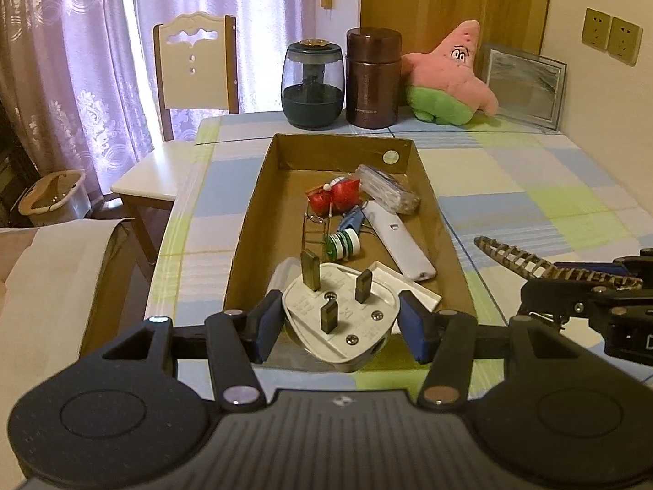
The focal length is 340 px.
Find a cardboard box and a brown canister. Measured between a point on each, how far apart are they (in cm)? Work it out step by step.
Cardboard box: pixel (299, 163), depth ≈ 53.1 cm
Brown canister: pixel (372, 50), depth ≈ 58.5 cm
Difference across the image ≈ 25.8 cm
Depth difference = 58.5 − 53.1 = 5.4 cm
Distance = √(difference across the image² + depth difference²) = √(25.8² + 5.4²) = 26.4 cm
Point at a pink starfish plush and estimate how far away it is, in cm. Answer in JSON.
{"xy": [443, 87], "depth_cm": 62.7}
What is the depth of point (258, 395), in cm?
6.0
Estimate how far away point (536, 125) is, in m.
0.715
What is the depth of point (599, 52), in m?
0.535
